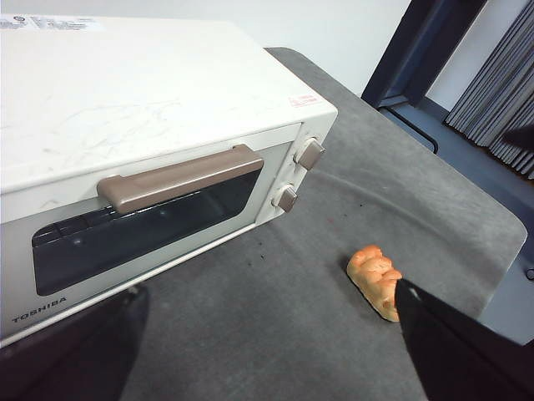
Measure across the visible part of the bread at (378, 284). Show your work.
Real size ≈ 5.8 cm
Endpoints: (364, 296), (397, 271)
Size in pixels = √((397 − 364)² + (296 − 271)²) = 41 px
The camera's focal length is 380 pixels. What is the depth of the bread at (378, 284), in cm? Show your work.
Depth = focal length × real size / size in pixels = 380 × 5.8 / 41 = 53.8 cm
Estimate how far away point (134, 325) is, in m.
0.110
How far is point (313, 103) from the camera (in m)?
0.418
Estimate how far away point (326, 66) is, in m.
1.413
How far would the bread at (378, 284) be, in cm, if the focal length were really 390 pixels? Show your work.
Depth = focal length × real size / size in pixels = 390 × 5.8 / 41 = 55.2 cm
